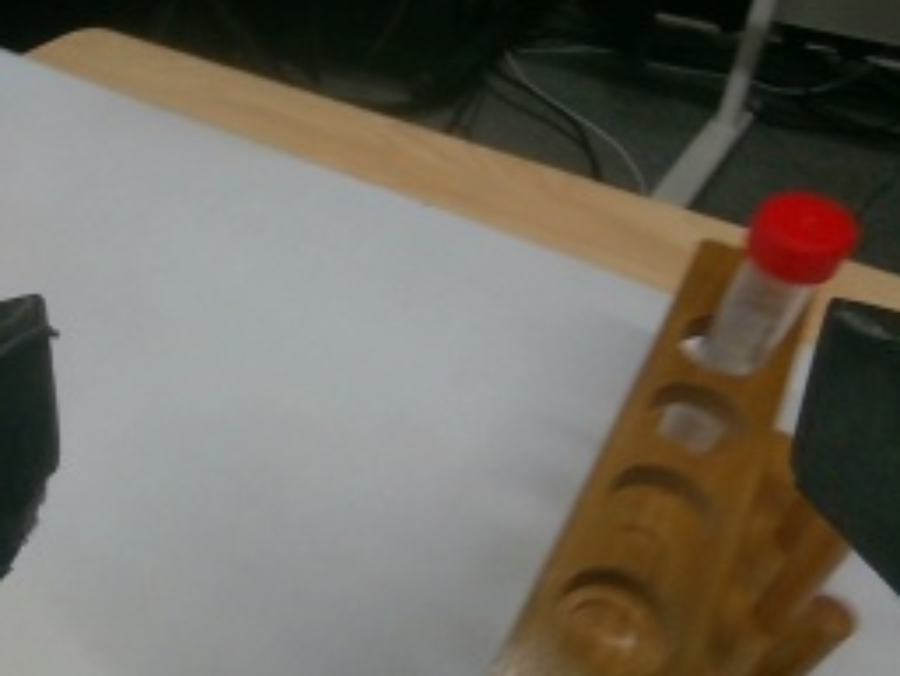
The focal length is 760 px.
Which way should the gripper drift, right or left, to bump into the red cap at [803, 229]? Answer: right
To move the red cap at [803, 229] farther from the middle of the picture, which way would it have to go, right or left? Answer: right
